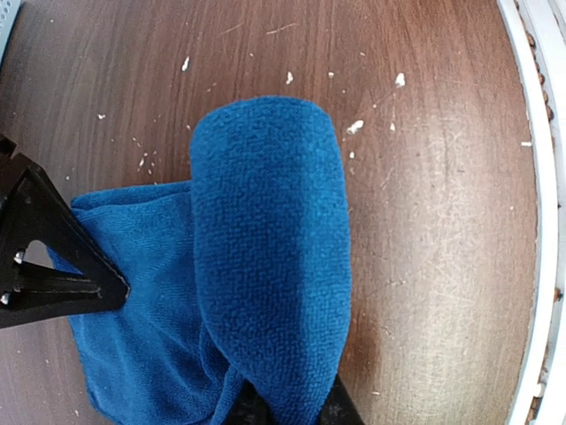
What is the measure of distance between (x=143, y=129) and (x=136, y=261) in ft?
0.244

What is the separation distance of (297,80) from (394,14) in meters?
0.065

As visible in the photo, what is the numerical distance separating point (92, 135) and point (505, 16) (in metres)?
0.262

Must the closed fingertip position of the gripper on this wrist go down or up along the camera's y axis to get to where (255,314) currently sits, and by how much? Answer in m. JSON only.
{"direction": "up", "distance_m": 0.031}

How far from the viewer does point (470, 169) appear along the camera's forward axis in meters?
0.113

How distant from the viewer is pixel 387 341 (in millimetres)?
117

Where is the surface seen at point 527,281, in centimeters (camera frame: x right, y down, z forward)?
(10.8, 2.7, 10.4)

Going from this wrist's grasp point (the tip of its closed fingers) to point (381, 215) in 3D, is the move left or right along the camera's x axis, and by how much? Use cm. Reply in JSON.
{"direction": "right", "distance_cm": 3.7}

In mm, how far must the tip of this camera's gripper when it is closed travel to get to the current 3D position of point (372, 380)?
47

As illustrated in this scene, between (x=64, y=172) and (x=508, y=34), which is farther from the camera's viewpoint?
(x=64, y=172)

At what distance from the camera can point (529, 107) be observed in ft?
0.349

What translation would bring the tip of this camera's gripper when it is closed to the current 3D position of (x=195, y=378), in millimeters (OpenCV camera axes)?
(-45, 19, 26)

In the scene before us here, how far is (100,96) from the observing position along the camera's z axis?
161 millimetres

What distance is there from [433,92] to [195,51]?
12.9 cm

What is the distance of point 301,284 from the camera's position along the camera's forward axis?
0.216 feet

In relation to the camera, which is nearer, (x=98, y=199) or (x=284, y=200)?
(x=284, y=200)

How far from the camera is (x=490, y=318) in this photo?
0.108 metres

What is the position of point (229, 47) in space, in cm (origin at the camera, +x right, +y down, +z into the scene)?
(-3.3, -9.5, 14.1)

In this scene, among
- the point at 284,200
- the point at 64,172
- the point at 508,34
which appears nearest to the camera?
the point at 284,200

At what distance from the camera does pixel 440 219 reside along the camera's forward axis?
0.115 metres

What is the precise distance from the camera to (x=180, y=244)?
12.3 cm

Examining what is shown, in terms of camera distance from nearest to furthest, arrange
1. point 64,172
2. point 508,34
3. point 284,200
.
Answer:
point 284,200 < point 508,34 < point 64,172

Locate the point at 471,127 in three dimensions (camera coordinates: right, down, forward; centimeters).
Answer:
(8.2, -4.2, 11.3)

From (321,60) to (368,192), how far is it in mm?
69

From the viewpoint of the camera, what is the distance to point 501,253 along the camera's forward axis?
0.355 feet

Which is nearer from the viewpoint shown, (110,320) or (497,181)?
(497,181)
